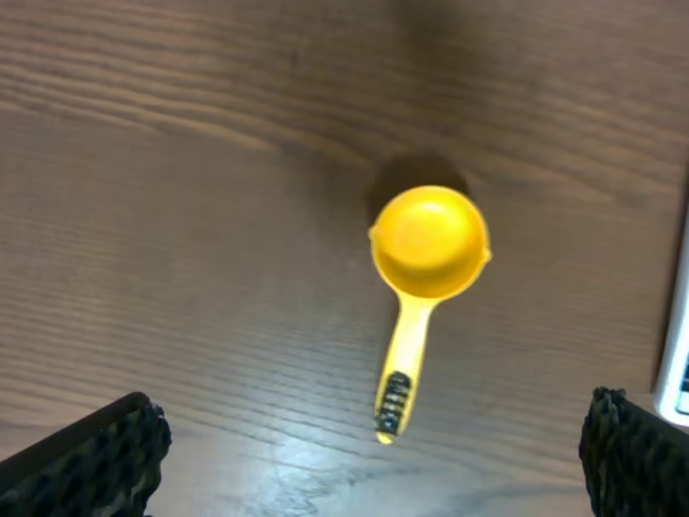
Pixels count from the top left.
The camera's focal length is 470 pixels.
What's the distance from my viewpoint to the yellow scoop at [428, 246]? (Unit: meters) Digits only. 0.283
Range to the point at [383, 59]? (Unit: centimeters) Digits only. 29.6
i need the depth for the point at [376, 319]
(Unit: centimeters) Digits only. 28.9
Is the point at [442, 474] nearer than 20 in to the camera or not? yes
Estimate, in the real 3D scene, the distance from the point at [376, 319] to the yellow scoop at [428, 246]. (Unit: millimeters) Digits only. 55
